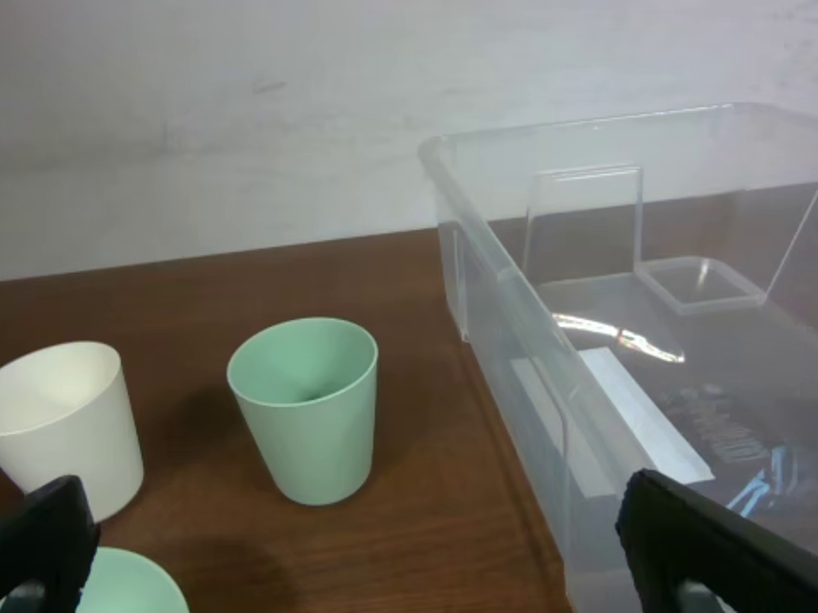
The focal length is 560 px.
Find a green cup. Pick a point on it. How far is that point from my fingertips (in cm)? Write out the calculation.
Where the fingertips would meet: pixel (357, 504), depth ≈ 9.5 cm
Green cup: pixel (302, 366), depth ≈ 33.0 cm
Ahead = object depth - fingertip depth = 33.0 - 9.5 = 23.5 cm
Right of the fingertips ≈ -3.5 cm
Down from the fingertips ≈ 0.1 cm
Total distance = √(ahead² + right² + down²) = √(23.5² + (-3.5)² + 0.1²) = 23.8 cm
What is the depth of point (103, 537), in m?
0.306
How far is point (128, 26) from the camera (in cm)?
52.0
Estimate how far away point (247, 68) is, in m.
0.545
